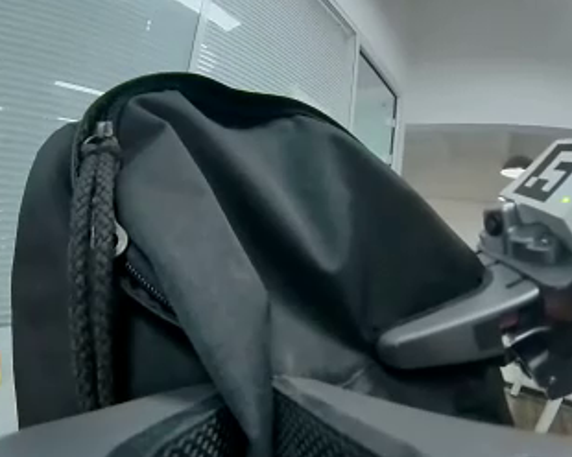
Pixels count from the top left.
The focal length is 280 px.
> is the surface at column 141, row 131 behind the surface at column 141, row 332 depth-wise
yes
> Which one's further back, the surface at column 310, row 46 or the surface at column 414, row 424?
the surface at column 310, row 46
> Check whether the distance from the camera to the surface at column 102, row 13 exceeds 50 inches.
no
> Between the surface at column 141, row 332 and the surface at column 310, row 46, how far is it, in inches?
about 62.1 inches
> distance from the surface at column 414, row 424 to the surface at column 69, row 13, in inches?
about 38.7 inches
